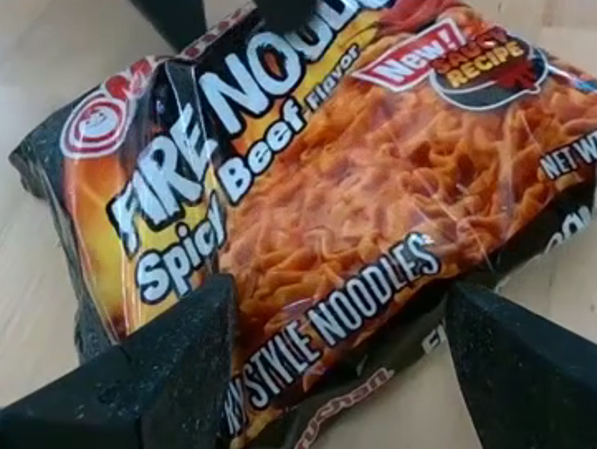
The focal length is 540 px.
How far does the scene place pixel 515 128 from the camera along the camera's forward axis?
0.10 m

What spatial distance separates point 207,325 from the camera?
8.4cm

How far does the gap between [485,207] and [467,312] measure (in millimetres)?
19

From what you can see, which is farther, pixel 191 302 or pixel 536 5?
pixel 536 5

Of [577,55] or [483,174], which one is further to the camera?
[577,55]

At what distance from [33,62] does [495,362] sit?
15.3 cm

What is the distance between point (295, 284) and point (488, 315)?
3.3 centimetres

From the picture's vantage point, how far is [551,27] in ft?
0.46

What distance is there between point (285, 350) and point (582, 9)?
0.391ft

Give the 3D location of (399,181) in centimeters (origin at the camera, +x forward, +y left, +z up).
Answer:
(10.2, -1.9, 0.8)

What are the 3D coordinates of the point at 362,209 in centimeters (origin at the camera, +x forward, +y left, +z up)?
(10.1, -1.2, 0.3)

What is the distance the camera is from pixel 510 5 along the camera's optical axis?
0.473 feet

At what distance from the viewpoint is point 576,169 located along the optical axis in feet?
0.32

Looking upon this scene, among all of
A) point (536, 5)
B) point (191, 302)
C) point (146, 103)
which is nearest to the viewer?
point (191, 302)

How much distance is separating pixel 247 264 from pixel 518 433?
5.3 centimetres

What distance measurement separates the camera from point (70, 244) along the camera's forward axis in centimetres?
11.0

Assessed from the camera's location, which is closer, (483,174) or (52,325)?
(483,174)

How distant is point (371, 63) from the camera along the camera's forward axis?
112 mm

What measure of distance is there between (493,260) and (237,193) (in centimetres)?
5.0

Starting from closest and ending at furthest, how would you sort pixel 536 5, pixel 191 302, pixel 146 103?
pixel 191 302
pixel 146 103
pixel 536 5

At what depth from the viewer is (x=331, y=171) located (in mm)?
106

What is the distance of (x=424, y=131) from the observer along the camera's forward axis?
0.10 metres

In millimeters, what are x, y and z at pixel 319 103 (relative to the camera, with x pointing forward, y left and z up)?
(111, -4, 25)
